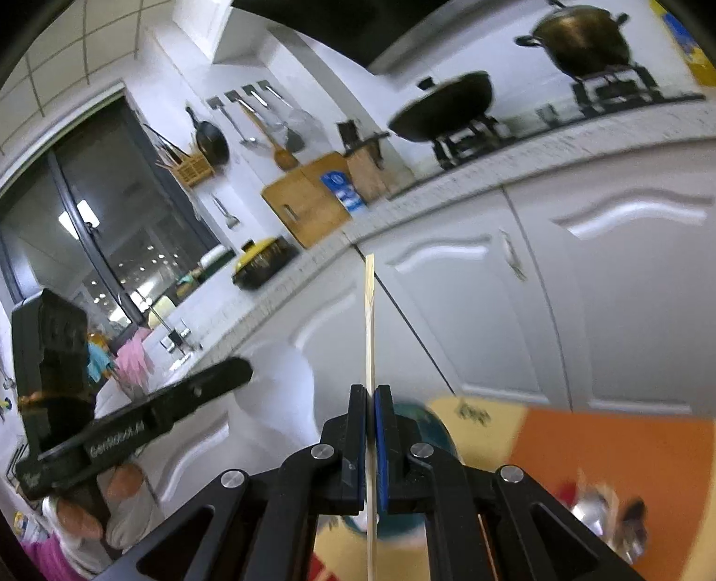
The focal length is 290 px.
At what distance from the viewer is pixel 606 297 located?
37.9cm

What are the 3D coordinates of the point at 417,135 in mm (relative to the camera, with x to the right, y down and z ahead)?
(152, -412, 669)

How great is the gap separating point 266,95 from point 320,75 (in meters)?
0.241

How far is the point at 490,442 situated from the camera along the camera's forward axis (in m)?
0.290

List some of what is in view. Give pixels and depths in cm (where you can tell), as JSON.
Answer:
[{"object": "fork", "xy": [599, 510]}, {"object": "pale wooden chopstick", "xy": [370, 316]}, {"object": "cup", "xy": [428, 426], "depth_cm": 20.8}]

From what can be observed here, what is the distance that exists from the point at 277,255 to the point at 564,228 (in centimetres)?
86.8

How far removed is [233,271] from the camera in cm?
112.3

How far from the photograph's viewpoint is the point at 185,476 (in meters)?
0.457

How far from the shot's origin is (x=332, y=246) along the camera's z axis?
72.8cm

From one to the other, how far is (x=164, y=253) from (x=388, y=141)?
3.619 ft

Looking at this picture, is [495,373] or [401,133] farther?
[495,373]

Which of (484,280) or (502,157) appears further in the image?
(484,280)

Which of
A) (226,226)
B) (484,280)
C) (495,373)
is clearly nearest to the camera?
(484,280)

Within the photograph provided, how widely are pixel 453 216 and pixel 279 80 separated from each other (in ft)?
3.633

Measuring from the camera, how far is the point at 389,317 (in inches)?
32.96

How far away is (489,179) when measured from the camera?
40.5 centimetres

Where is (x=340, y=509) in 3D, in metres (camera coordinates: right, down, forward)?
(-0.005, 0.057, 0.060)

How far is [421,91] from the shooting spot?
876mm
